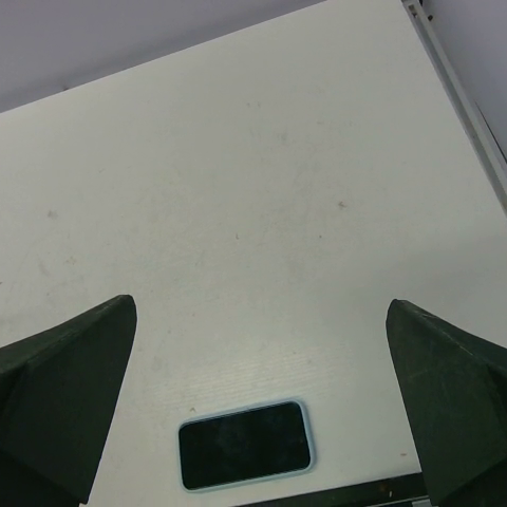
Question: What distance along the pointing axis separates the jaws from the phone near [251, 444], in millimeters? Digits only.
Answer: 51

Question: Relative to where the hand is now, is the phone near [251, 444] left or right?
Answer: left

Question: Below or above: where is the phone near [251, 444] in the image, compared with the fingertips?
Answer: below

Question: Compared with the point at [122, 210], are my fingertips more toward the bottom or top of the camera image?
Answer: bottom

